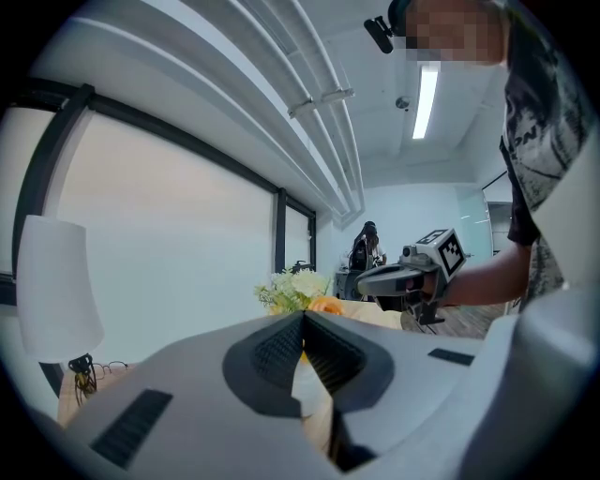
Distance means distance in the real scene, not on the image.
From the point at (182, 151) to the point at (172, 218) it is 41 centimeters.
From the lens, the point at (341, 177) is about 151 centimeters away.
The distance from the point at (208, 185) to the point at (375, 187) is 291 centimeters.
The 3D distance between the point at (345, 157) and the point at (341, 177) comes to 165 centimeters.
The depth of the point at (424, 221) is 213 centimeters.
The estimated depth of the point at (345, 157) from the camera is 268 centimeters.
